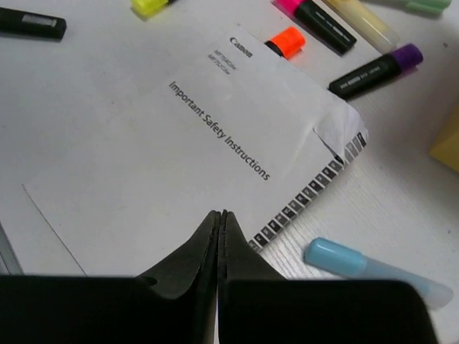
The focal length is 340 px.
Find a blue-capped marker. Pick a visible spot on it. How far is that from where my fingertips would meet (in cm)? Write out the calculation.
Where the fingertips would meet: at (221, 220), depth: about 14.9 cm
Blue-capped marker: at (325, 255), depth: about 27.5 cm
Forward = object depth - fingertip depth = 27.5 - 14.9 = 12.6 cm
Right of the fingertips: about 7.9 cm
Down from the fingertips: about 4.2 cm
Total distance = sqrt(forward^2 + right^2 + down^2) = sqrt(12.6^2 + 7.9^2 + 4.2^2) = 15.5 cm
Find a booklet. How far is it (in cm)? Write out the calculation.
Pixel: (238, 134)
Edge pixels: (79, 265), (317, 84)
Apparent size = sqrt((317 - 79)^2 + (265 - 84)^2) = 299 px
Actual size: about 25.7 cm
Depth = focal length * actual size / apparent size = 340 * 25.7 / 299 = 29.2 cm
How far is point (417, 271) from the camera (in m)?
0.291
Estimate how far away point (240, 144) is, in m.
0.302
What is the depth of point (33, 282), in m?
0.034
